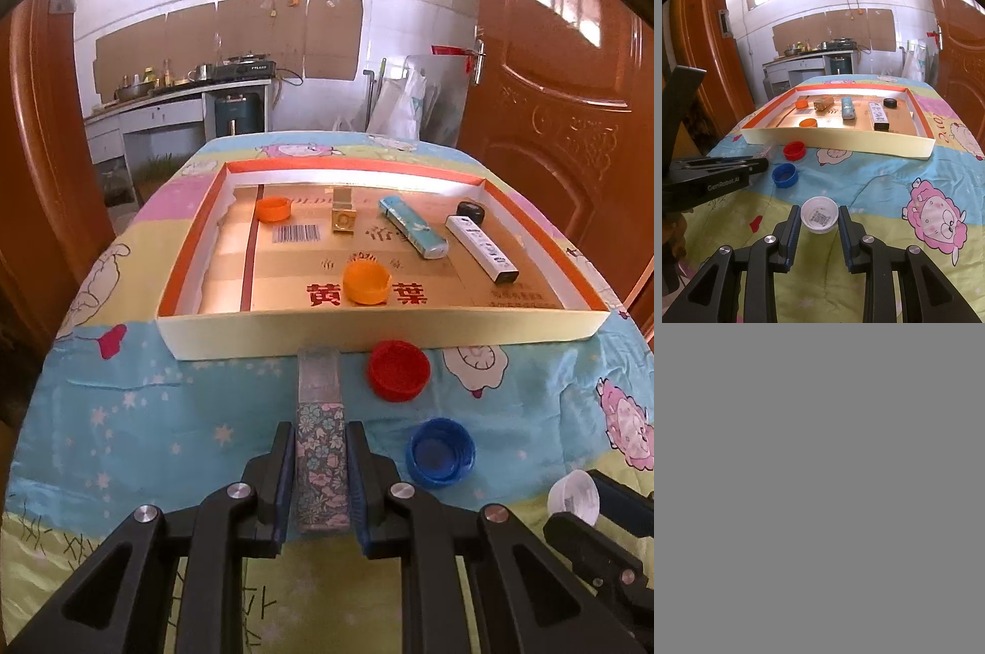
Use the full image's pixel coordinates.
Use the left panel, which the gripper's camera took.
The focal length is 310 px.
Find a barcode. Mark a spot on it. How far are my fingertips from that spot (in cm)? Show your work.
Where the fingertips would meet: at (321, 432), depth: about 13.1 cm
Barcode: at (298, 234), depth: about 22.4 cm
Ahead = object depth - fingertip depth = 22.4 - 13.1 = 9.3 cm
Right of the fingertips: about -1.8 cm
Down from the fingertips: about -12.4 cm
Straight-line distance = sqrt(ahead^2 + right^2 + down^2) = sqrt(9.3^2 + (-1.8)^2 + (-12.4)^2) = 15.6 cm
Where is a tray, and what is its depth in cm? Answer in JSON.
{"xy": [376, 333], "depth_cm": 14.9}
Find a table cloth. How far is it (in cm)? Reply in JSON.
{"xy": [124, 402], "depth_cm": 13.3}
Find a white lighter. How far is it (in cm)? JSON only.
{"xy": [481, 249], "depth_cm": 21.2}
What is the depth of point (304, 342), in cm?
14.9
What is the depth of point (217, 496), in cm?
7.6
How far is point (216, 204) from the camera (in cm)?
23.3
